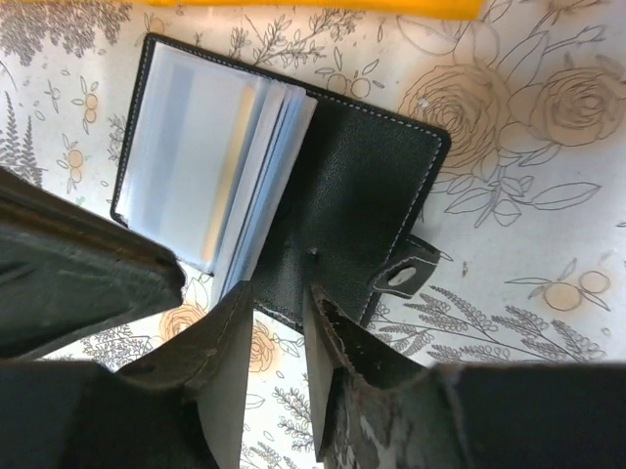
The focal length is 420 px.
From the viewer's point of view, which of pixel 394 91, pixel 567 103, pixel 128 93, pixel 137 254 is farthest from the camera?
pixel 128 93

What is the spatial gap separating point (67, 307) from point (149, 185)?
12.3 centimetres

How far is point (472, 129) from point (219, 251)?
4.76 inches

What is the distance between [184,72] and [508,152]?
0.15 m

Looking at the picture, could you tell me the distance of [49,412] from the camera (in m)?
0.03

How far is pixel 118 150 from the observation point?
23.4 centimetres

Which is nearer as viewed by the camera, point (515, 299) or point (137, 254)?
point (137, 254)

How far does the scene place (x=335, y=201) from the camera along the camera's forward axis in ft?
0.61

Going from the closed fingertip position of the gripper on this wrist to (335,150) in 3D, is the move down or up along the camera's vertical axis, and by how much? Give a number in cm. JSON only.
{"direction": "up", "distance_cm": 5.6}

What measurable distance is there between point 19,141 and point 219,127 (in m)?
0.17

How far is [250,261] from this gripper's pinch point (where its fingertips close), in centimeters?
5.2

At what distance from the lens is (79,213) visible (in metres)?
0.10

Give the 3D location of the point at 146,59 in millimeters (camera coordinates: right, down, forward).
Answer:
(-87, -91, 213)

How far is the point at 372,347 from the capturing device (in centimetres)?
8.9

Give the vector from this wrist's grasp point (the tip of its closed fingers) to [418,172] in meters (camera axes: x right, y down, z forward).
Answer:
(0.054, -0.045, 0.024)

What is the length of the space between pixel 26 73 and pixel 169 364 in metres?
0.27

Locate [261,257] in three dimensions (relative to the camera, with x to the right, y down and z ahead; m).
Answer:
(-0.025, 0.011, 0.203)

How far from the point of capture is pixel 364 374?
0.234 ft

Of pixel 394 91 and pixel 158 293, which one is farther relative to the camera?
pixel 394 91

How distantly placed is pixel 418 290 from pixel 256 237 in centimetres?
7.4

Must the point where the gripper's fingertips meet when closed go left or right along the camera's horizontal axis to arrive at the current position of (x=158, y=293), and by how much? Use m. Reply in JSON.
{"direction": "left", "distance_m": 0.027}

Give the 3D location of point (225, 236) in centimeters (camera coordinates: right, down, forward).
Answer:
(-4.2, 0.1, 19.7)

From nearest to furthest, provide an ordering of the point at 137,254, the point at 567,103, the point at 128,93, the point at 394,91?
1. the point at 137,254
2. the point at 567,103
3. the point at 394,91
4. the point at 128,93

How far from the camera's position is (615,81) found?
14.7 cm

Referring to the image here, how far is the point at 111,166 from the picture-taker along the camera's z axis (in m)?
0.24

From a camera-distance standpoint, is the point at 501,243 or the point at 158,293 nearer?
the point at 158,293

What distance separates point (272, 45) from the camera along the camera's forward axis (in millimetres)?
190
